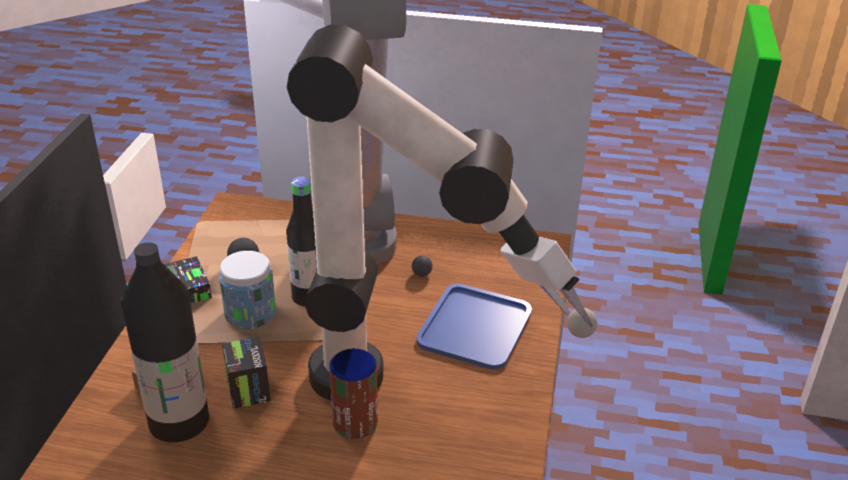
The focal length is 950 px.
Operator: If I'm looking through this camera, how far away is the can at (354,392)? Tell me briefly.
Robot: It's about 1.31 m away.
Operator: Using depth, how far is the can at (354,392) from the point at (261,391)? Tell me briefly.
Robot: I'd say 0.18 m.
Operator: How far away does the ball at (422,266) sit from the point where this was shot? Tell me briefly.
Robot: Somewhere near 1.66 m.
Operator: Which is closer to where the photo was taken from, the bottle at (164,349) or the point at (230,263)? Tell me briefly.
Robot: Closer: the bottle at (164,349)
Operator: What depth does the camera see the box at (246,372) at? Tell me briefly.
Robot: Roughly 1.38 m from the viewpoint.
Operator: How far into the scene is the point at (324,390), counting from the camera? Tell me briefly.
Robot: Depth: 1.42 m.
